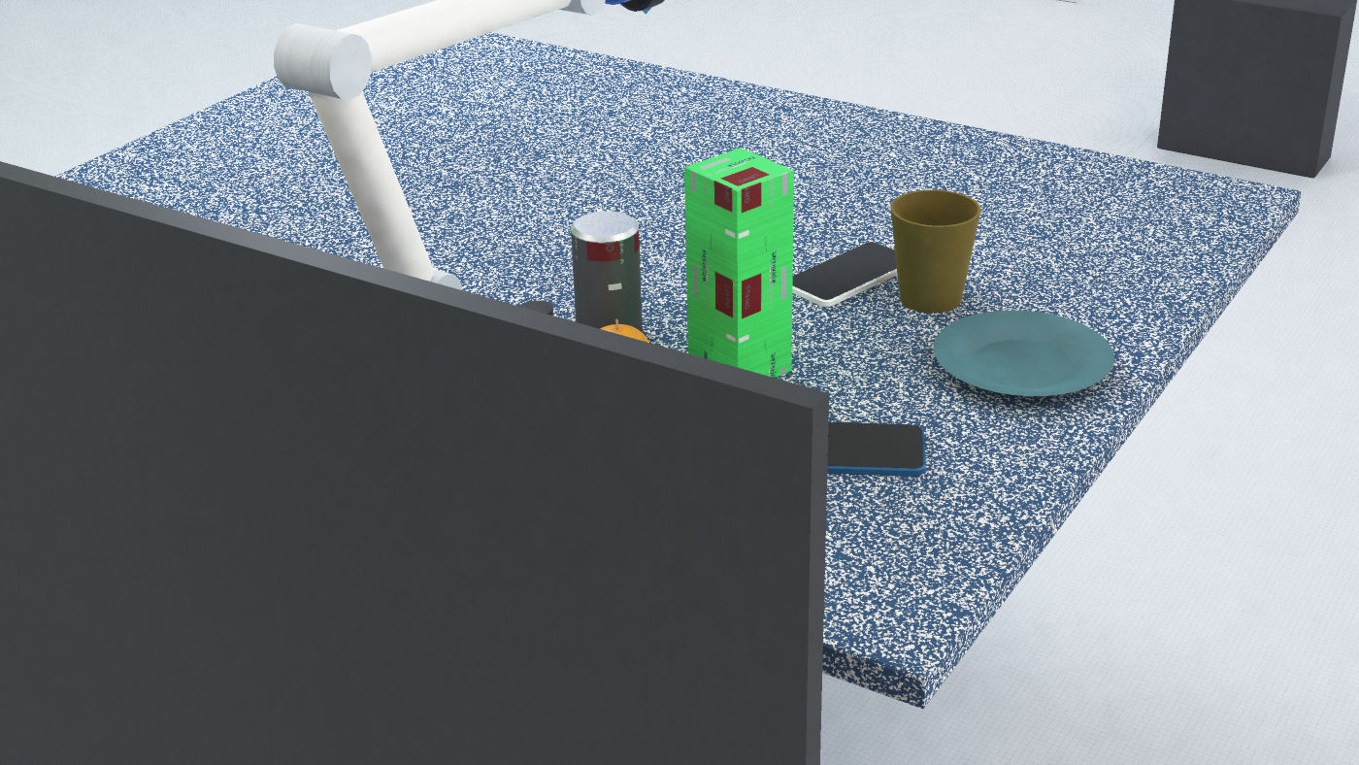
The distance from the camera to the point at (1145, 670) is 2.48 m.
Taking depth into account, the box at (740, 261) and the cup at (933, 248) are 0.25 m apart.
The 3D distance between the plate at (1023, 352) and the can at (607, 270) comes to 0.41 m.
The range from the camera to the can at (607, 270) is 1.75 m.
